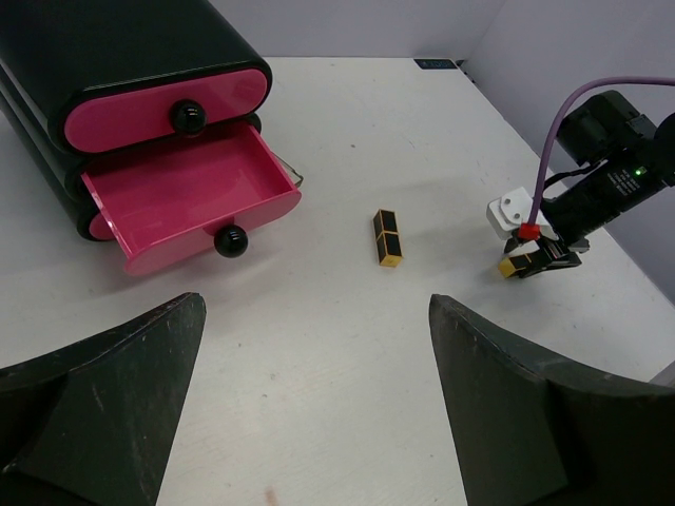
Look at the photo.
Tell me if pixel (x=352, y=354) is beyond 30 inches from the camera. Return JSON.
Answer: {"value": false}
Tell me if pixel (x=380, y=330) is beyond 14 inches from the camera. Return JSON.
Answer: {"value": true}
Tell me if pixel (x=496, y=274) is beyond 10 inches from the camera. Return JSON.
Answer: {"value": true}
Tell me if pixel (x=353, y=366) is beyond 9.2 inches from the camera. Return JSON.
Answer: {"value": true}
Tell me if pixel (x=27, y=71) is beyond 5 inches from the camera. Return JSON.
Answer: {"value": true}
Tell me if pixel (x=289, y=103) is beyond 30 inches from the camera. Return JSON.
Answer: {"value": false}
